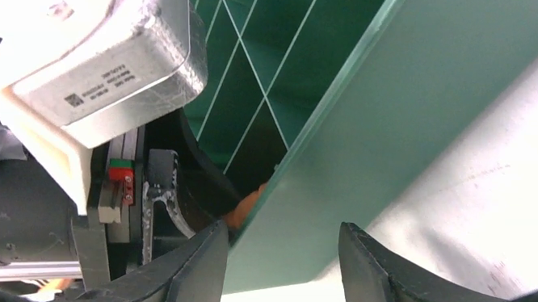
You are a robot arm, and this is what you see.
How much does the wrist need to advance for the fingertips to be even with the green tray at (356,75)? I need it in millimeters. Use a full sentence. Ignoring sideways offset, the green tray at (356,75) is ahead of the fingertips along the tool axis by 14 mm.
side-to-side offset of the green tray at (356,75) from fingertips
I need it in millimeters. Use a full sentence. The lateral move that lines the hand up with the green tray at (356,75) is 24 mm right.
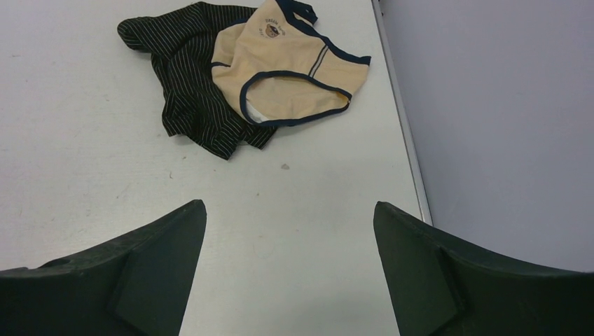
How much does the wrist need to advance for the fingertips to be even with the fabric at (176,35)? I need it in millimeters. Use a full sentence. Ignoring sideways offset, the fabric at (176,35) is ahead of the fingertips along the tool axis by 313 mm.
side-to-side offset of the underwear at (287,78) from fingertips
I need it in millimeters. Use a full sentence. The lateral move that lines the hand up with the underwear at (287,78) is 7 mm left.
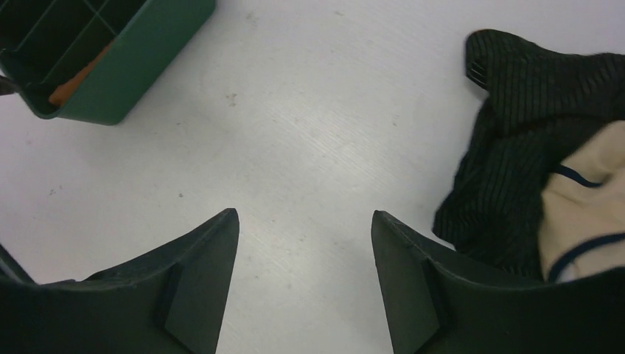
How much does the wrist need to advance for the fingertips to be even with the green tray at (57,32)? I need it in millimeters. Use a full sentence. Ignoring sideways offset, the green tray is ahead of the fingertips along the tool axis by 293 mm.
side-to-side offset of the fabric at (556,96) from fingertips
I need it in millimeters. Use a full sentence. The lateral move that lines the hand up with the fabric at (556,96) is 203 mm right.
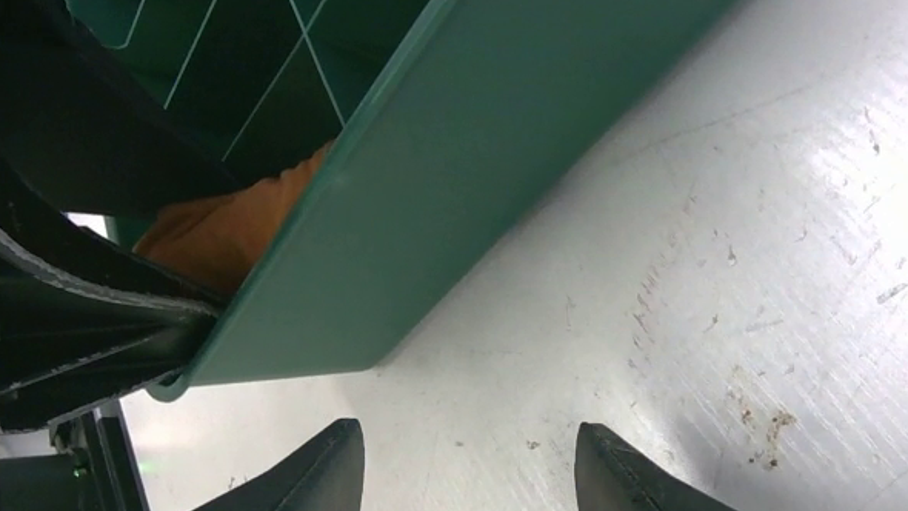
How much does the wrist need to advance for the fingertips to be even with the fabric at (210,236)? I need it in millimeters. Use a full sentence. Ignoring sideways offset, the fabric is ahead of the fingertips along the tool axis by 76 mm.
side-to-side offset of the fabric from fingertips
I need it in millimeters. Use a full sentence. The lateral move that lines the hand up with the fabric is 79 mm left.
